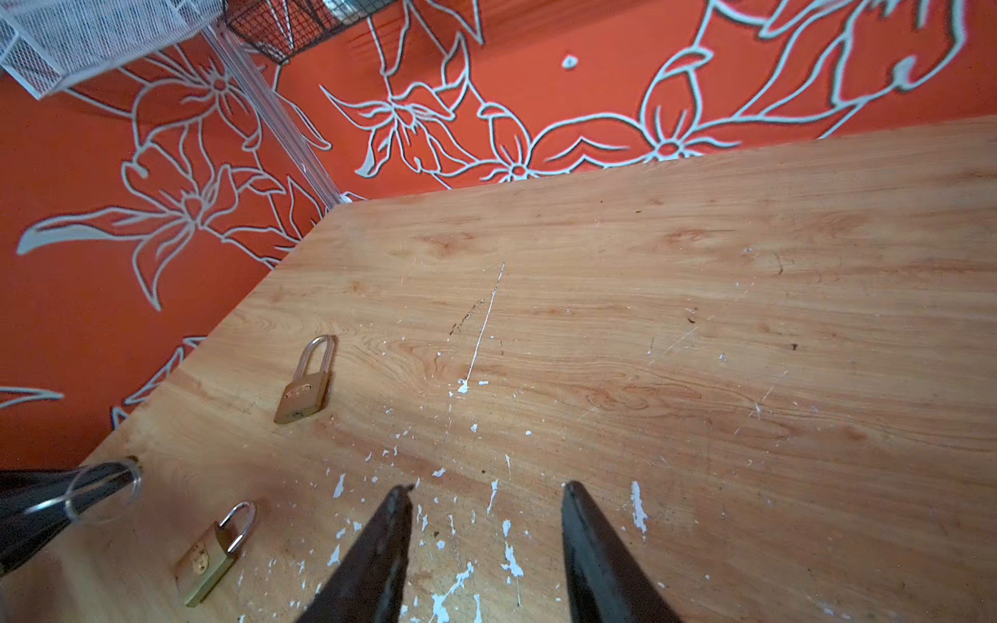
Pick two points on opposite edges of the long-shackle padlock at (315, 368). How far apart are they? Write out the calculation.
Real span ≈ 11.6 cm
Endpoints: (295, 420), (329, 334)
Apparent span = √((329 − 295)² + (420 − 334)²) = 92 px
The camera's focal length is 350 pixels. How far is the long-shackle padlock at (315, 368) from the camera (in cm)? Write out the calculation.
Depth = focal length × real span ÷ apparent span = 350 × 11.6 ÷ 92 = 44.1 cm
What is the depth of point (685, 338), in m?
0.294
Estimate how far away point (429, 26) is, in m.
0.510
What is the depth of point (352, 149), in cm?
74.5
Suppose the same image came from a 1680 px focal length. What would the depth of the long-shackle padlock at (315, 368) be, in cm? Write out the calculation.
Depth = focal length × real span ÷ apparent span = 1680 × 11.6 ÷ 92 = 211.8 cm
